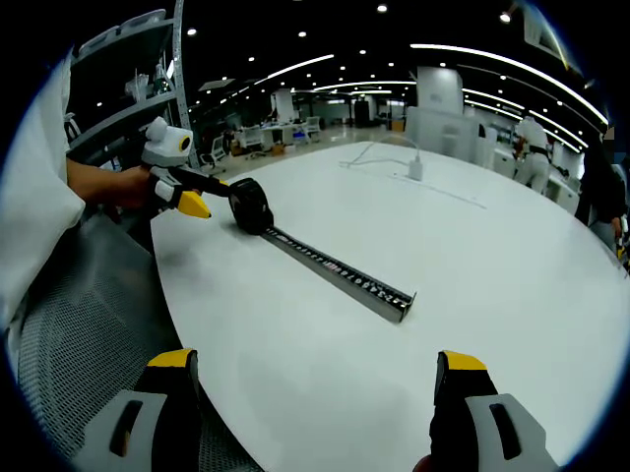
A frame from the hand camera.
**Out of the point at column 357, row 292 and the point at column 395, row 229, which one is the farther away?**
I'd go with the point at column 395, row 229.

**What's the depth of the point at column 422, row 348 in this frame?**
Around 15.6 cm.

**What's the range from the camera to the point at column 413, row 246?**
26.7 cm, roughly.

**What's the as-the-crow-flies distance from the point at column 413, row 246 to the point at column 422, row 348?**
It's about 15.0 cm.

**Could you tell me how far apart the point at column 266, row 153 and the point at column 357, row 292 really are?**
~442.2 cm

